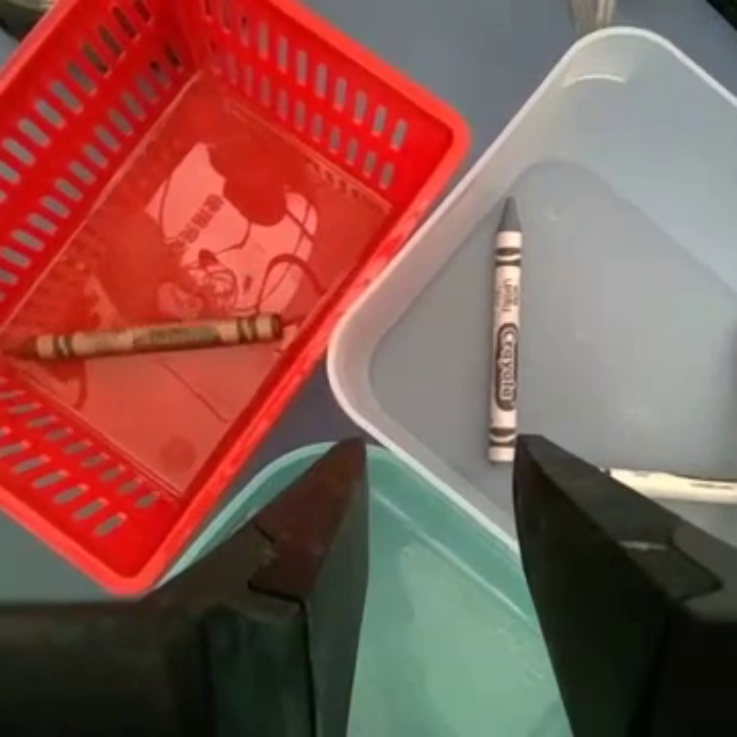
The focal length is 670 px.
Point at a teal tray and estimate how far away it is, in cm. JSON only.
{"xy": [453, 668], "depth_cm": 21.7}
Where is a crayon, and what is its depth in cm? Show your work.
Position in the image: (504, 406)
Edges: (501, 461), (509, 200)
Size in the image = √((509 − 501)² + (461 − 200)²) = 261 px
Real size ≈ 8.8 cm
Distance from the camera = focal length × real size ÷ size in the image = 670 × 8.8 ÷ 261 = 22.6 cm
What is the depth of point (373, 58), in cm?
17.7
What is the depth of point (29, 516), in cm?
16.6
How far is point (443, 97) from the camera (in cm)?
23.3
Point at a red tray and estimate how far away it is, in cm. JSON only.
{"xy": [195, 164], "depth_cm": 22.8}
